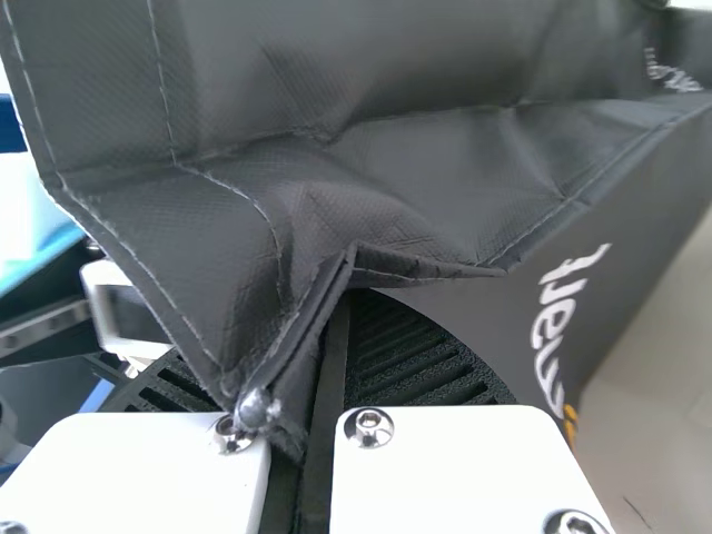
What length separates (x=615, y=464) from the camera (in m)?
0.303

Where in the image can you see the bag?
[445, 67]

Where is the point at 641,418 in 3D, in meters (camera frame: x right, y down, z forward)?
(0.202, 0.109, 0.307)

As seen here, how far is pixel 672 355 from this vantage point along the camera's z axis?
31.5 cm

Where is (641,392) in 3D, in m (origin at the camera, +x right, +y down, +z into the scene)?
(0.209, 0.093, 0.318)

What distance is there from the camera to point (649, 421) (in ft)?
0.993

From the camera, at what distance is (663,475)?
277mm

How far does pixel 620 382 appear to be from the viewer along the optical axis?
13.16 inches

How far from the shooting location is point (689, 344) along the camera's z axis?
12.23 inches

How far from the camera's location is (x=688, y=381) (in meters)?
0.298

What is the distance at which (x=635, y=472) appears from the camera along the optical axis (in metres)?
0.290
